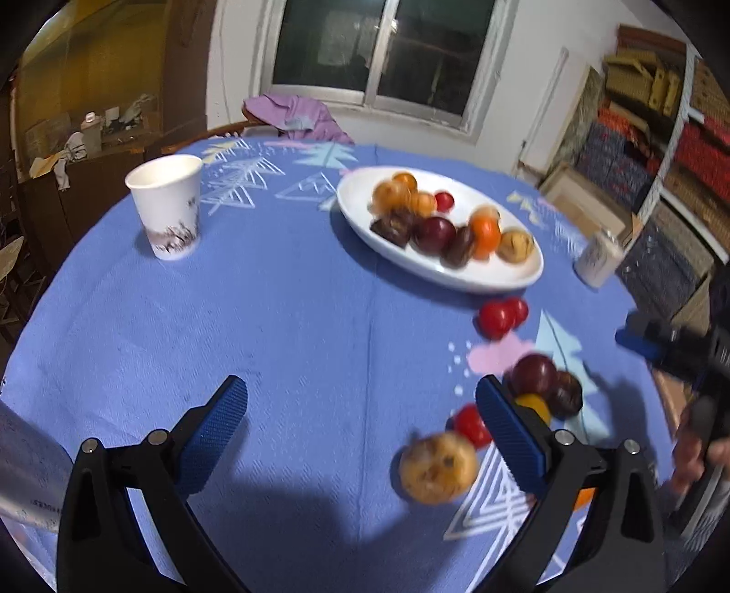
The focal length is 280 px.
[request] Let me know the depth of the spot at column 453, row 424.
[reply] approx. 0.156 m
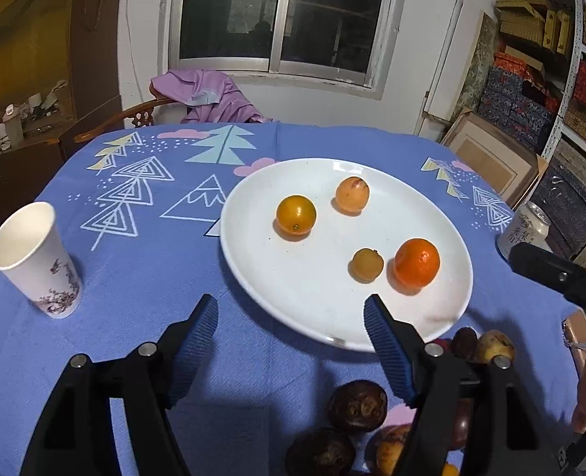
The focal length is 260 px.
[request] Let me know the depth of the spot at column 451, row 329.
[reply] approx. 0.202 m
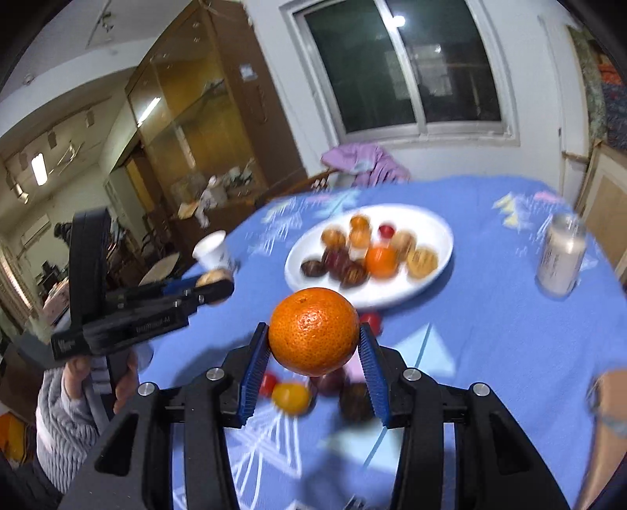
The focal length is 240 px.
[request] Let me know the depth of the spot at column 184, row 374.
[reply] approx. 0.291 m
